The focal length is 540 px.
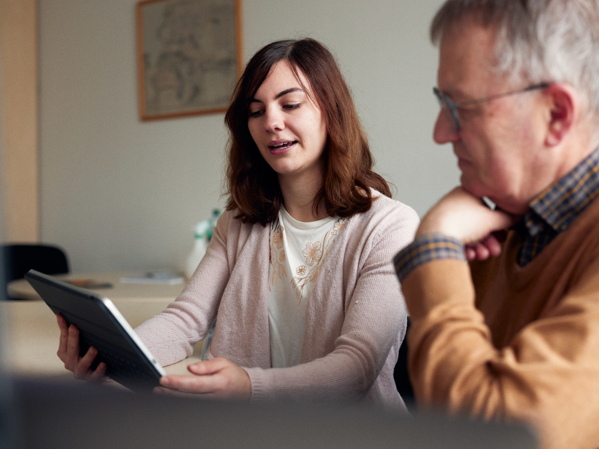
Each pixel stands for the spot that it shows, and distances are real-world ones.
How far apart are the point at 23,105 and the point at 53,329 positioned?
106 inches

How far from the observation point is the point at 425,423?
22 cm

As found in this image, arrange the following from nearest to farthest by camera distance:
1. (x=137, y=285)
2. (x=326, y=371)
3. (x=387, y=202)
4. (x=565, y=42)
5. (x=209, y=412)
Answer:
(x=209, y=412)
(x=565, y=42)
(x=326, y=371)
(x=387, y=202)
(x=137, y=285)

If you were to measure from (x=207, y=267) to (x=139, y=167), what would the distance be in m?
2.22

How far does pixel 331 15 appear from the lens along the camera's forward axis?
273 cm

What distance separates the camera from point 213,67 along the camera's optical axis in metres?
3.04

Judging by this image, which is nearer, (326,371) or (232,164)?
(326,371)

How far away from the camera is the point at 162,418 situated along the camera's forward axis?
24 cm

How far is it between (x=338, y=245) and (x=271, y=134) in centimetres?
28

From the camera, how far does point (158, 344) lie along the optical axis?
3.46 ft

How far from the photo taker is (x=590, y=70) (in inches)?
22.9

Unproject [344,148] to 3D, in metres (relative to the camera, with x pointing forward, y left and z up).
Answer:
(1.17, -0.10, 0.17)

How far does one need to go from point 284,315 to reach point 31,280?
0.49 meters

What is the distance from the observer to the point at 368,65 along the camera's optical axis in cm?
267

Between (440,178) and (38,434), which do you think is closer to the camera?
(38,434)

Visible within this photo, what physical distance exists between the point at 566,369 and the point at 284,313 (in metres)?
0.72

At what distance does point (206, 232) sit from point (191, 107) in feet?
3.10

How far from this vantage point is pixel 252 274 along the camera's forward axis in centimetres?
118

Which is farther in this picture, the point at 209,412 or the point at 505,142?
the point at 505,142

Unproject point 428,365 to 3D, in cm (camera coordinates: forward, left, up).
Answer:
(52, -12, -14)

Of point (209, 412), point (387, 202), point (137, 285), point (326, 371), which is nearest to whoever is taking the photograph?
point (209, 412)

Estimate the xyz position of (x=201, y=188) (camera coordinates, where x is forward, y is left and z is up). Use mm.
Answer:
(3102, 565, 206)

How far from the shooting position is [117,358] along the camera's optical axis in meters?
0.81
